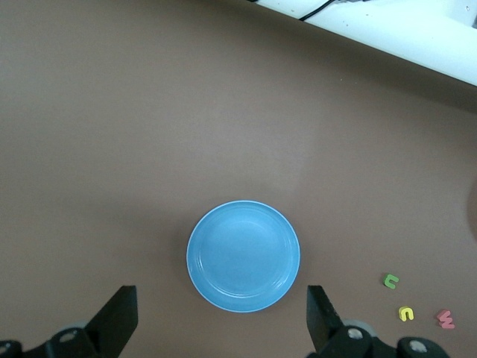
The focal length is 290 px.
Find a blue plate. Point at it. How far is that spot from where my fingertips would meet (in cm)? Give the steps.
Where the fingertips would meet: at (222, 291), depth ≈ 16.4 cm
Blue plate: at (244, 247), depth ≈ 52.1 cm
Forward = object depth − fingertip depth = 52.1 − 16.4 = 35.7 cm
Right of the fingertips ≈ 1.6 cm
Down from the fingertips ≈ 5.6 cm
Distance = √(forward² + right² + down²) = √(35.7² + 1.6² + 5.6²) = 36.2 cm
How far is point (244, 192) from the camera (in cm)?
52.4
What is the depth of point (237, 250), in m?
0.521
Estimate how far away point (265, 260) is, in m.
0.524
